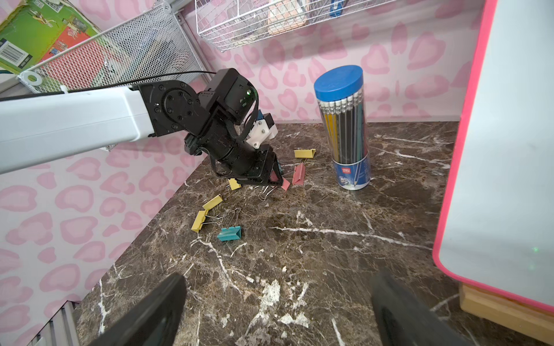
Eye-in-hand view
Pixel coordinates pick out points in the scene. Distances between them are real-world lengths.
The spot at pixel 354,188 and the spot at pixel 242,236 are 25.4 centimeters apart.
The spot at pixel 100,99 and the spot at pixel 447,19 are 54.3 centimeters apart.
The spot at pixel 129,208 and the spot at pixel 245,86 are 54.8 centimeters apart.
Relative to the camera, the spot at pixel 242,236 sits at a depth of 42.7 centimeters.
